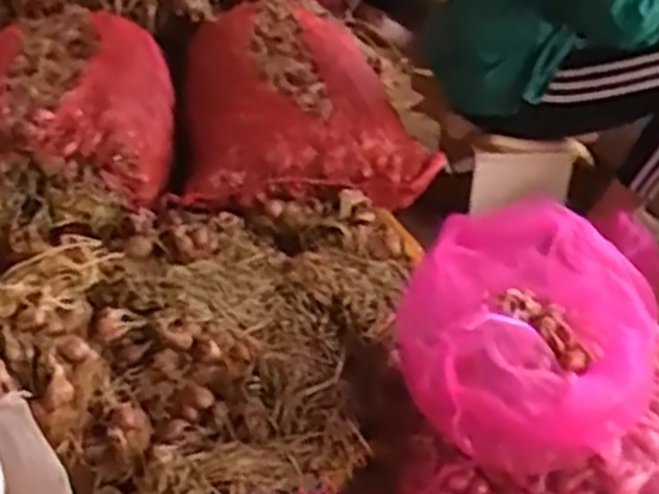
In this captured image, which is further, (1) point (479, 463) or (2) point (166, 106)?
(2) point (166, 106)

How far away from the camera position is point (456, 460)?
3.462 feet

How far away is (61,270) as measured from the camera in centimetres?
119.7

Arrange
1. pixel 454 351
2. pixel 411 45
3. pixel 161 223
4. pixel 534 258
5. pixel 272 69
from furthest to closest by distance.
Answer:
pixel 411 45, pixel 272 69, pixel 161 223, pixel 534 258, pixel 454 351

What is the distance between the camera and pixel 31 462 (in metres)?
0.954

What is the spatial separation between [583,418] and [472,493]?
0.185 m

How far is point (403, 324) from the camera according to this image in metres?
1.180

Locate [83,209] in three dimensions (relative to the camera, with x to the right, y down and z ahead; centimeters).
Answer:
(-38.4, -5.9, 138.1)

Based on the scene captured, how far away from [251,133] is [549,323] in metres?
0.654

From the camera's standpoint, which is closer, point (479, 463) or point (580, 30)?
point (479, 463)

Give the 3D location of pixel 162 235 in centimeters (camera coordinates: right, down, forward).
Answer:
(-25.4, -1.7, 134.5)

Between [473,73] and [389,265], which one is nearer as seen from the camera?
[389,265]

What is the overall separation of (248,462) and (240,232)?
48.6 cm

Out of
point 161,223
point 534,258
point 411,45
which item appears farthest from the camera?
point 411,45

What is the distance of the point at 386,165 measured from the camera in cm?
151.0

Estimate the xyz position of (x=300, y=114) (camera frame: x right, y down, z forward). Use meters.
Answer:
(-0.050, -0.231, 1.536)

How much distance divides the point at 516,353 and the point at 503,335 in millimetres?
34

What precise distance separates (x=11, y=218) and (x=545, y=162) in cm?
91.0

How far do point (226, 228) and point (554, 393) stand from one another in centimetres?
63.2

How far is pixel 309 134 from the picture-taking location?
1496 millimetres

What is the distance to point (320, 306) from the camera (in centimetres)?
124.3

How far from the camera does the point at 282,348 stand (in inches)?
46.39

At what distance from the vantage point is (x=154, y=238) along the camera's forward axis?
134.4cm
